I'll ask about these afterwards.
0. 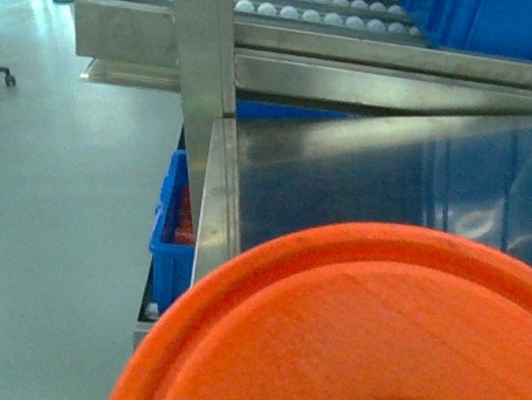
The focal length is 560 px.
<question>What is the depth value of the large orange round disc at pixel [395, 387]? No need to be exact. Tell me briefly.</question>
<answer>It's 8 centimetres away.</answer>
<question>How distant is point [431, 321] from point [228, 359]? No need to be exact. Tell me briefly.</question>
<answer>Roughly 3 centimetres.</answer>
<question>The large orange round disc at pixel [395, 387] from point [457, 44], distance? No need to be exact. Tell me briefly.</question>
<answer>It's about 77 centimetres.</answer>
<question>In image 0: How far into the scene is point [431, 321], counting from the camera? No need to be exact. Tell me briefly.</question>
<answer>8 centimetres from the camera.</answer>
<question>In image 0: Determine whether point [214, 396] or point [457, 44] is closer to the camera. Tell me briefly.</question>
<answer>It looks like point [214, 396] is nearer.</answer>
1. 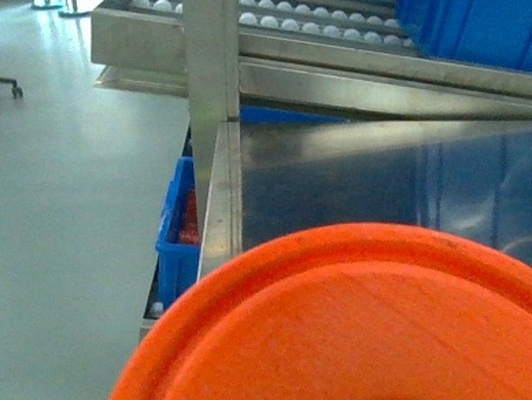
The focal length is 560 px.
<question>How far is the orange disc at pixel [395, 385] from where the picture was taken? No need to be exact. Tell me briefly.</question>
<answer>8 centimetres or so.</answer>
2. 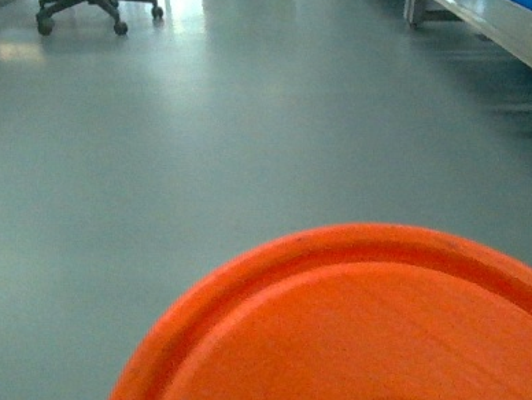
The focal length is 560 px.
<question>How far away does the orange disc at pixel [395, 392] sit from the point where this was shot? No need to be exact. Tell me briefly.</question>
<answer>I'd say 8 centimetres.</answer>
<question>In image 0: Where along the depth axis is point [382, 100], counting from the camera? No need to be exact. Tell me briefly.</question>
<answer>It's about 70 centimetres away.</answer>
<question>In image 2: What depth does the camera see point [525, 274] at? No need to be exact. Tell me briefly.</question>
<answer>Approximately 8 centimetres.</answer>
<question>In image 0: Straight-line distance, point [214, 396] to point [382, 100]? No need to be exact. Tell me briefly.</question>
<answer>Approximately 66 centimetres.</answer>
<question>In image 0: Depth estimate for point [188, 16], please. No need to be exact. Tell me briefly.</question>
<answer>I'd say 62 centimetres.</answer>
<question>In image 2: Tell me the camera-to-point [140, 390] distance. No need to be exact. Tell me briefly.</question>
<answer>Roughly 8 centimetres from the viewpoint.</answer>
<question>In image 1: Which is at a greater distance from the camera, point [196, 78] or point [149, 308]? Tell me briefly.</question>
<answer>Point [149, 308] is farther.</answer>
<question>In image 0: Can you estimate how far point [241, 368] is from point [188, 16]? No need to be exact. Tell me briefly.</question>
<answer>~59 centimetres</answer>
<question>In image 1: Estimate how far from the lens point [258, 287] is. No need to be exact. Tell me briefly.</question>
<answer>Approximately 8 centimetres.</answer>
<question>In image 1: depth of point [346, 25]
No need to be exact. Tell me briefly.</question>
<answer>Around 105 centimetres.</answer>
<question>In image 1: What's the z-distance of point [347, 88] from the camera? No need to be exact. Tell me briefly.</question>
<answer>Estimated at 73 centimetres.</answer>
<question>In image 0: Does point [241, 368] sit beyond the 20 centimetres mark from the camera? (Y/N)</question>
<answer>N</answer>
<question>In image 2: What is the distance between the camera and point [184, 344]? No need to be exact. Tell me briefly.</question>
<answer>About 8 centimetres from the camera.</answer>
